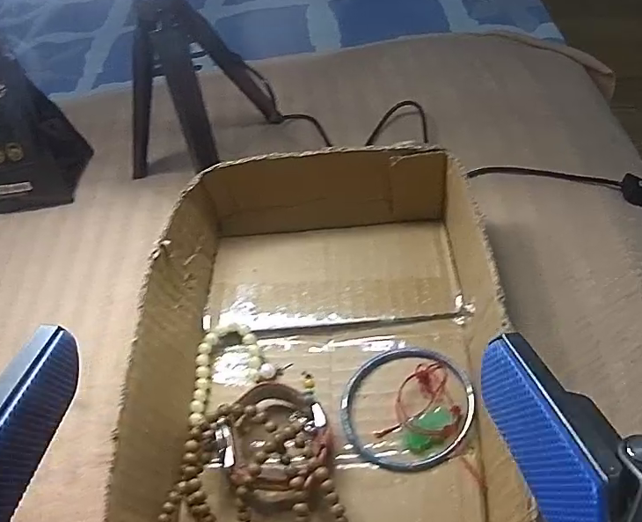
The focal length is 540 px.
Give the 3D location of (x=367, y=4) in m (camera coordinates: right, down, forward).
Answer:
(0.059, -0.301, 0.590)

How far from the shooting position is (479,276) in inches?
11.09

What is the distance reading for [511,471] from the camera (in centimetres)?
21.8

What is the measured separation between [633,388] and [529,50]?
352 millimetres

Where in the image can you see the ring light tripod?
(186, 99)

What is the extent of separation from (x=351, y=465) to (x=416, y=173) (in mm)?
178

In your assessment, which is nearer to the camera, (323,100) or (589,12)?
(323,100)

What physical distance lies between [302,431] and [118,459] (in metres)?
0.09

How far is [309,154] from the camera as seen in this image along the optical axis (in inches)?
12.96

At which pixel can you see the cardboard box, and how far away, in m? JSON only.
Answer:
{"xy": [314, 396], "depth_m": 0.295}

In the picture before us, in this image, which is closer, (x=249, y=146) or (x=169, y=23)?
(x=169, y=23)

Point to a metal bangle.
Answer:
[405, 414]

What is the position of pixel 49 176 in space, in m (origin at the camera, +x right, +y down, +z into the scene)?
(-0.226, -0.066, 0.408)

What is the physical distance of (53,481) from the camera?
0.28 meters

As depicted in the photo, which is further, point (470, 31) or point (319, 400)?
point (470, 31)

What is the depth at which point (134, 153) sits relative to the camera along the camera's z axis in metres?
0.42

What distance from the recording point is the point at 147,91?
0.37 m

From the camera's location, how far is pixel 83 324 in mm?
350

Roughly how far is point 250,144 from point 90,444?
0.890ft

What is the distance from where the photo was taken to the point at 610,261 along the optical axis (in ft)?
1.08
